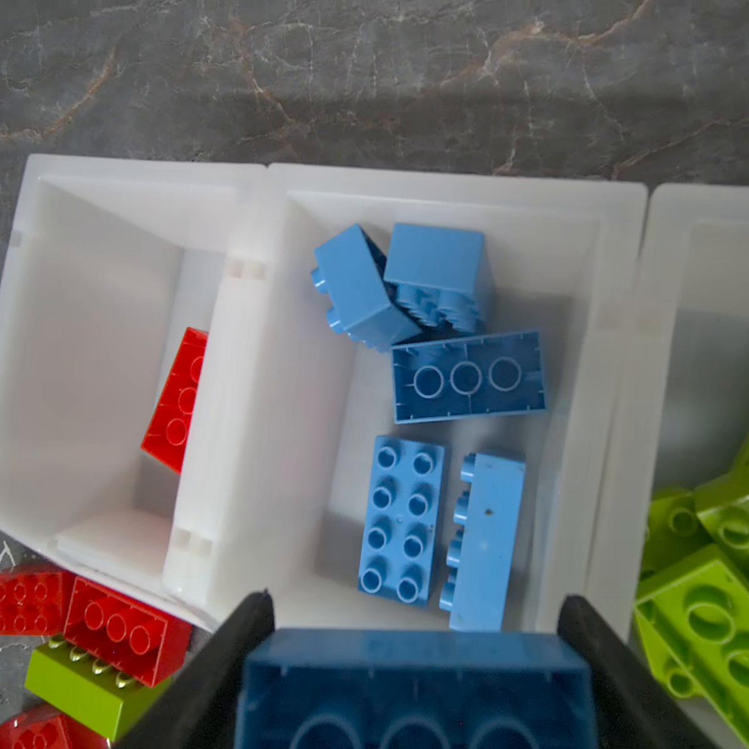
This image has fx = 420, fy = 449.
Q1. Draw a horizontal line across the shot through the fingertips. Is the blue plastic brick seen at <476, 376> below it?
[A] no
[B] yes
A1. [A] no

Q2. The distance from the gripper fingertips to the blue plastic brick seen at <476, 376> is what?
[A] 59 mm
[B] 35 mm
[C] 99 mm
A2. [C] 99 mm

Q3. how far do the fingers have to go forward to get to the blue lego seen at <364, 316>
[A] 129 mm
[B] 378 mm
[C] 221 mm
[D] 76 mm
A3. [D] 76 mm

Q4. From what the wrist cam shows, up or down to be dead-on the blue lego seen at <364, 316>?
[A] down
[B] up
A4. [B] up

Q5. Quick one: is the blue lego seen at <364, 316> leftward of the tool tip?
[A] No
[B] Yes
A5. [B] Yes

